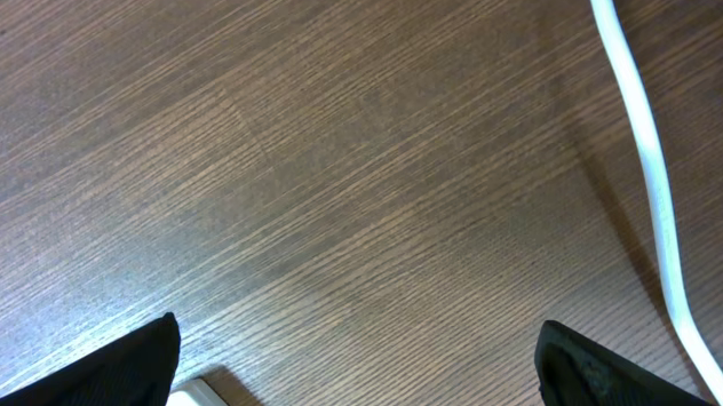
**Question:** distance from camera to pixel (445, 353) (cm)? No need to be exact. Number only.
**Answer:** 18

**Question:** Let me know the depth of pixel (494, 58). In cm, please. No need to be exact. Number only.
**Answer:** 19

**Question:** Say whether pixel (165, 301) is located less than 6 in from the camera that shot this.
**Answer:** no

